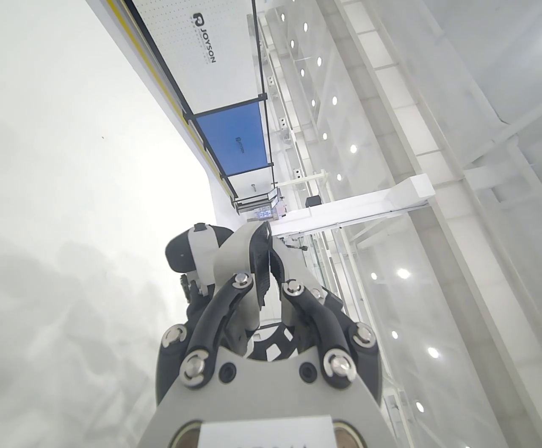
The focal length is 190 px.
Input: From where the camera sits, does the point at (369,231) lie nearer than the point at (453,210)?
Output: No.
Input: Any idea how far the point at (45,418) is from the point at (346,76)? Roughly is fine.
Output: 4.8 metres.
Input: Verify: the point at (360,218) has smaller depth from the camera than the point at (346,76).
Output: Yes.
